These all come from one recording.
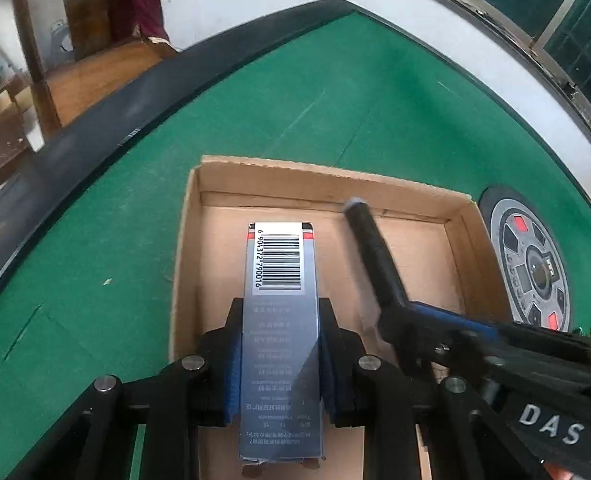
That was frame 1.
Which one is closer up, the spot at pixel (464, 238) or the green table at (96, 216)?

green table at (96, 216)

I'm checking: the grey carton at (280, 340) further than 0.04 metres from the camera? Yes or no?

Yes

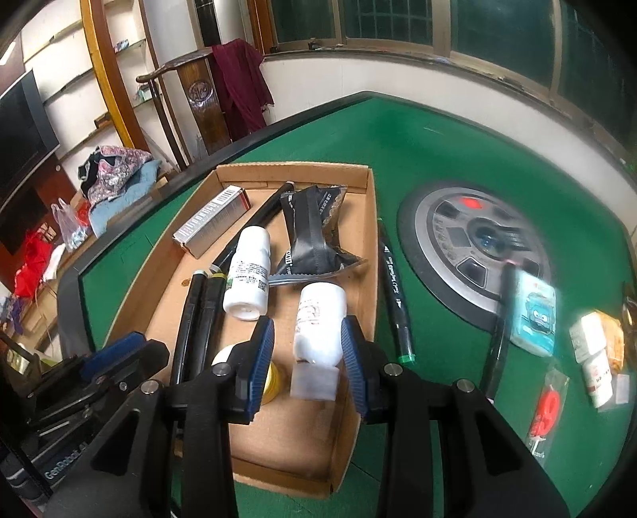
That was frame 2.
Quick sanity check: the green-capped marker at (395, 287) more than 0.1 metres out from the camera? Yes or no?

Yes

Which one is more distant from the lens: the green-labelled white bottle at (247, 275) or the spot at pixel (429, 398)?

green-labelled white bottle at (247, 275)

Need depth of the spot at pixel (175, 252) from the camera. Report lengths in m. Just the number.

0.23

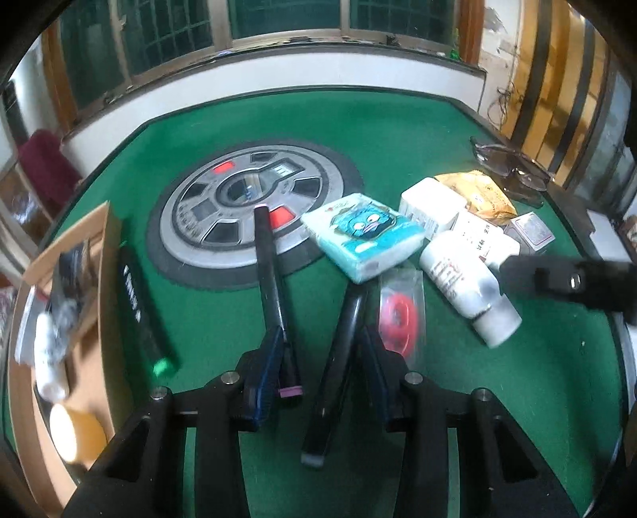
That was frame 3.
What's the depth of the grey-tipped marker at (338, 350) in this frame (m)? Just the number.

0.12

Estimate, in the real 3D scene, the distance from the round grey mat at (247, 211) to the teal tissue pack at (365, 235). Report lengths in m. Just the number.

0.11

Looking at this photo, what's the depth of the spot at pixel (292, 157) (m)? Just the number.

0.25

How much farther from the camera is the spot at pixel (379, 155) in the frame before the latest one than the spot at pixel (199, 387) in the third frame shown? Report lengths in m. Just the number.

0.22

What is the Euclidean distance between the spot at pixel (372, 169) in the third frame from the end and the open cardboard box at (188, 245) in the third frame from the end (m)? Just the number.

0.15

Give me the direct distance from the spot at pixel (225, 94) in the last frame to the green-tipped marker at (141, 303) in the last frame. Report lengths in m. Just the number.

1.22

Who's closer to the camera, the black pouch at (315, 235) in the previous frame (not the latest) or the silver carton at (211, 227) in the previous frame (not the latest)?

black pouch

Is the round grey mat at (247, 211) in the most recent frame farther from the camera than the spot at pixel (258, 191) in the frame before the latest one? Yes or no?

No

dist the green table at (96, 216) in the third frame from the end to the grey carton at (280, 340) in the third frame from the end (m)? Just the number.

0.12

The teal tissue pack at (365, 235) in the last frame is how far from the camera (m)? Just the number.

0.14

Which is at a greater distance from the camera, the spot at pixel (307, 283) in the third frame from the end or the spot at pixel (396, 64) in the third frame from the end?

spot at pixel (396, 64) in the third frame from the end

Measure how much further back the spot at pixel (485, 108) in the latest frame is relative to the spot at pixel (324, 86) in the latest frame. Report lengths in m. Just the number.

0.46

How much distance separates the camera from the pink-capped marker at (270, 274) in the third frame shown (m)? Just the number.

0.15

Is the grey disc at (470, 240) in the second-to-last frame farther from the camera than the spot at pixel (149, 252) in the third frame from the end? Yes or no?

Yes

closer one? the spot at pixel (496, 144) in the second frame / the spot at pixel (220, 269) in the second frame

spot at pixel (220, 269) in the second frame

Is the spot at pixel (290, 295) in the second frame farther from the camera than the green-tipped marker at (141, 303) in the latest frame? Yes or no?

Yes

